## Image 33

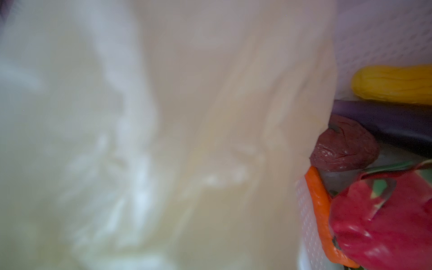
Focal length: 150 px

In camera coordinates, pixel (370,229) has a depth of 5.3 inches.
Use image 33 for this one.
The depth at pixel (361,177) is 6.6 inches.
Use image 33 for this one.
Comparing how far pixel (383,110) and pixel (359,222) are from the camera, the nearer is pixel (359,222).
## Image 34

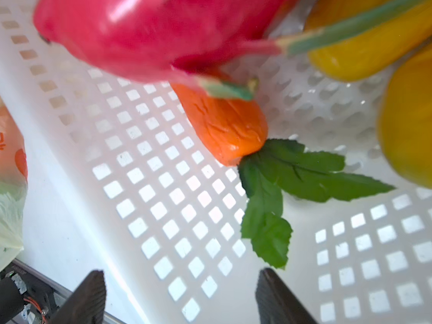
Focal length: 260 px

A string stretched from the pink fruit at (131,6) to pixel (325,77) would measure 5.0 inches.
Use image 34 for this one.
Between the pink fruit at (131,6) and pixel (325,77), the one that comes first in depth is the pink fruit at (131,6).
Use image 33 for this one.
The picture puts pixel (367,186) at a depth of 6.1 inches.
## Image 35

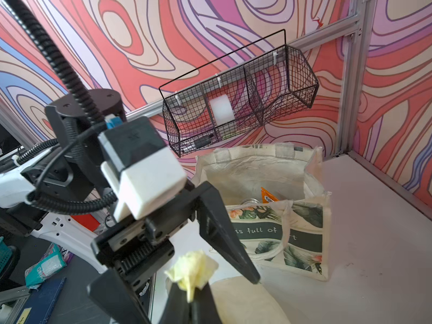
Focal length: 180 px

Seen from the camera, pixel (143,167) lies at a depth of 3.5 inches.
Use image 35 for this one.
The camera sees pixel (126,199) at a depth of 3.5 inches.
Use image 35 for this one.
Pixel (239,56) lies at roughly 20.5 inches from the camera.
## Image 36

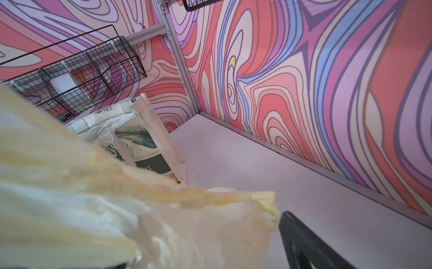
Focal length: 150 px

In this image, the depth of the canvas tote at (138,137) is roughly 13.4 inches.
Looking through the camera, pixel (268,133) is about 19.8 inches away.
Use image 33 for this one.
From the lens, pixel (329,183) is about 8.8 inches away.
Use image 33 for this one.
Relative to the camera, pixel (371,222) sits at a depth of 5.3 inches.
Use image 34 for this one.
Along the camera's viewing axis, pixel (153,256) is 5.5 inches out.
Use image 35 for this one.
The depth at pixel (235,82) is 21.1 inches.
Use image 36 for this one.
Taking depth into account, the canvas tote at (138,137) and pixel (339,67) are 16.6 inches apart.
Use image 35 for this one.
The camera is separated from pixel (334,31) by 20.3 inches.
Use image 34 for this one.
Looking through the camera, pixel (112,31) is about 2.6 inches away.
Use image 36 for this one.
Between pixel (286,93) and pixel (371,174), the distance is 9.4 inches.
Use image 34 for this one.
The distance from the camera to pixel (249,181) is 6.1 inches.
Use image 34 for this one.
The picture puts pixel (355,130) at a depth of 6.2 inches.
